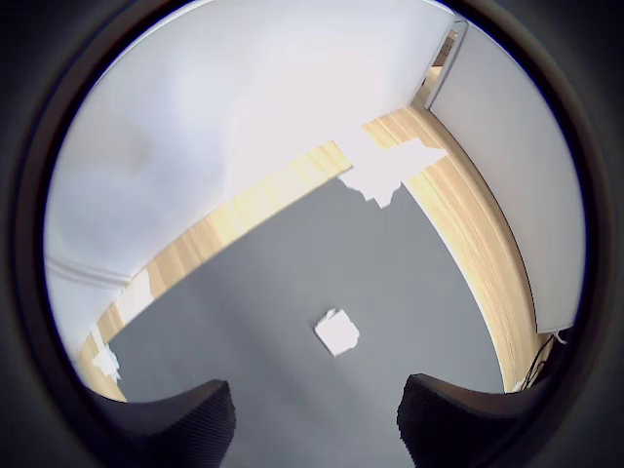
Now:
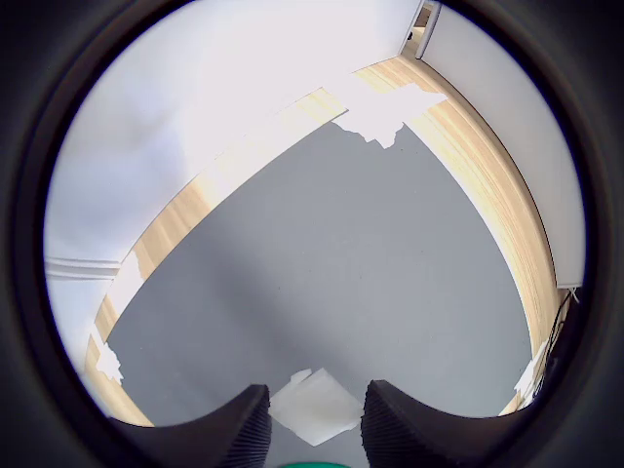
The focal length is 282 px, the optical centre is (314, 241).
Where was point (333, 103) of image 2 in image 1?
[341, 158]
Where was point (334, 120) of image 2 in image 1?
[340, 176]
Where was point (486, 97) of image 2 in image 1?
[486, 152]
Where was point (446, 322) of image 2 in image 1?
[418, 359]
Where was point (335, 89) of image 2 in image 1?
[344, 143]
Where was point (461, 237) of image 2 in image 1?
[440, 289]
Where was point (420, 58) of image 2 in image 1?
[428, 109]
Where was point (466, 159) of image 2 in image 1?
[455, 217]
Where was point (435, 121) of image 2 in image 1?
[431, 180]
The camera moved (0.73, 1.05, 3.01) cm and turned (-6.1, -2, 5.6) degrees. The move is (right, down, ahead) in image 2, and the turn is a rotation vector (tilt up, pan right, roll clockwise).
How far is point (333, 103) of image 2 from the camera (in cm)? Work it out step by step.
In image 1: (341, 158)
Lens distortion: too large to triangulate
Depth by eye ≈ 18.8 cm
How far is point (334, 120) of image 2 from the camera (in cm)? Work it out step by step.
In image 1: (340, 176)
Lens distortion: too large to triangulate
Depth by eye ≈ 18.6 cm
